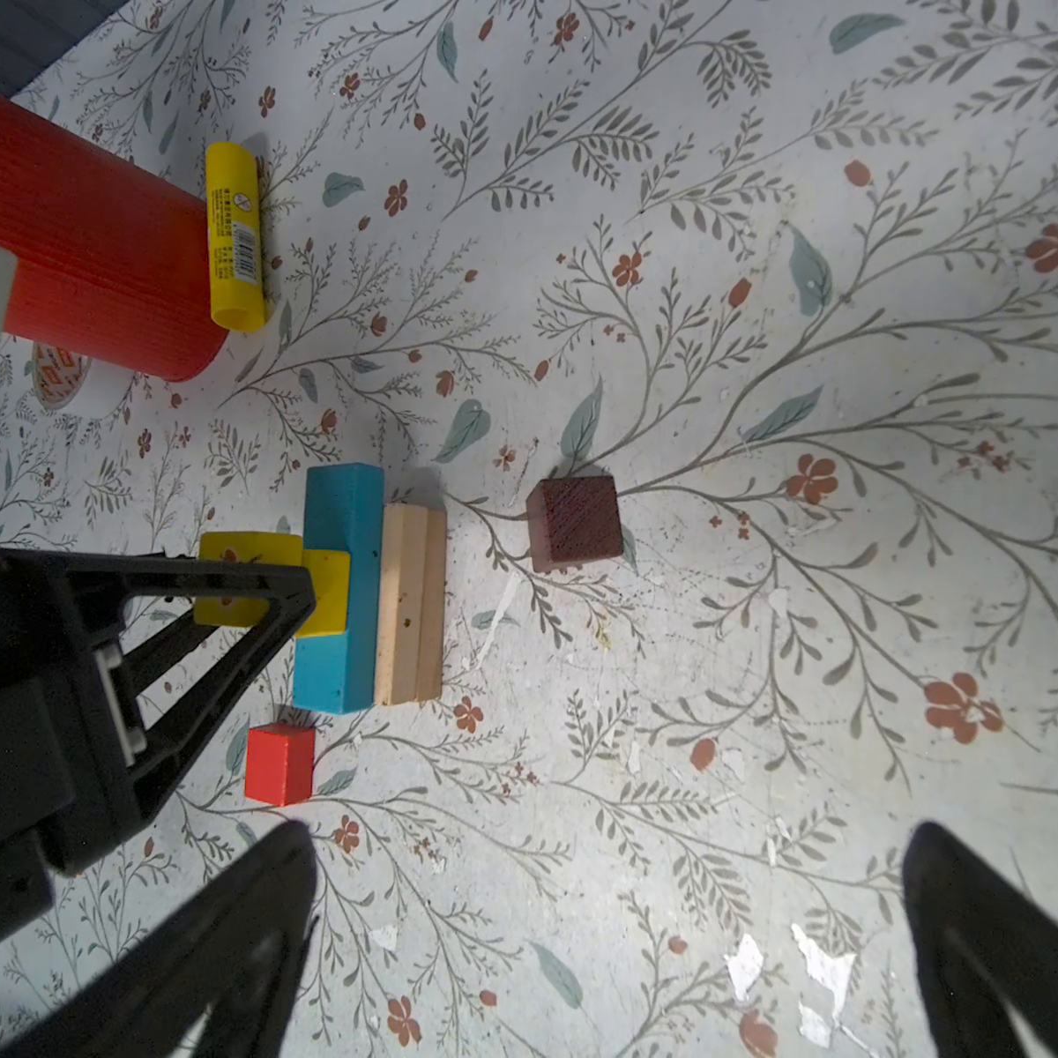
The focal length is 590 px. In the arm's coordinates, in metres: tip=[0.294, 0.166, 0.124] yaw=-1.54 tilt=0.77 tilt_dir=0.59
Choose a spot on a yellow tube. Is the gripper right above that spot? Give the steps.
Yellow tube: pixel (232, 234)
Where the gripper would land: (764, 732)
Error right in the image ≈ -0.270 m
Error up in the image ≈ 0.230 m
Image right, in the arm's axes = (cos(yaw), sin(yaw)) = (cos(-1.54), sin(-1.54)) = (0.031, -1.000)
Image up, in the arm's axes = (-sin(yaw), cos(yaw)) = (1.000, 0.031)
Move = error right × image right + error up × image up = -0.270 × (0.031, -1.000) + 0.230 × (1.000, 0.031) = (0.222, 0.277) m
Goal = tip + move = (0.294, 0.166) + (0.222, 0.277) = (0.516, 0.443) m
Distance to move = √(0.222² + 0.277²) = 0.355 m
Lined up (within 0.02 m)? 0.355 ≥ 0.02, so no
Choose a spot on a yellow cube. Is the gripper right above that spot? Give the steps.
Yellow cube: pixel (325, 590)
Where the gripper would land: (764, 732)
Error right in the image ≈ -0.144 m
Error up in the image ≈ 0.045 m
Image right, in the arm's axes = (cos(yaw), sin(yaw)) = (cos(-1.54), sin(-1.54)) = (0.031, -1.000)
Image up, in the arm's axes = (-sin(yaw), cos(yaw)) = (1.000, 0.031)
Move = error right × image right + error up × image up = -0.144 × (0.031, -1.000) + 0.045 × (1.000, 0.031) = (0.041, 0.145) m
Goal = tip + move = (0.294, 0.166) + (0.041, 0.145) = (0.335, 0.311) m
Distance to move = √(0.041² + 0.145²) = 0.151 m
Lined up (within 0.02 m)? 0.151 ≥ 0.02, so no
